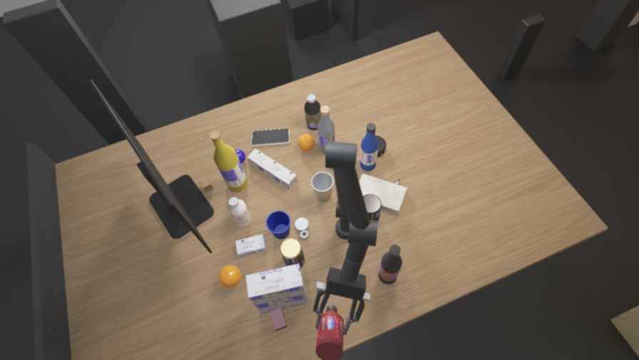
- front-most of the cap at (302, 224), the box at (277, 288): The box.
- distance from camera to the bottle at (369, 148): 1.36 m.
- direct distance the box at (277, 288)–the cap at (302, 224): 0.33 m.
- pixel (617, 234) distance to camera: 2.18 m.
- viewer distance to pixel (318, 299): 0.95 m.
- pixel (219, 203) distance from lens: 1.45 m.
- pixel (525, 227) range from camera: 1.34 m.
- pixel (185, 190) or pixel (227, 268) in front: Pixel (227, 268).
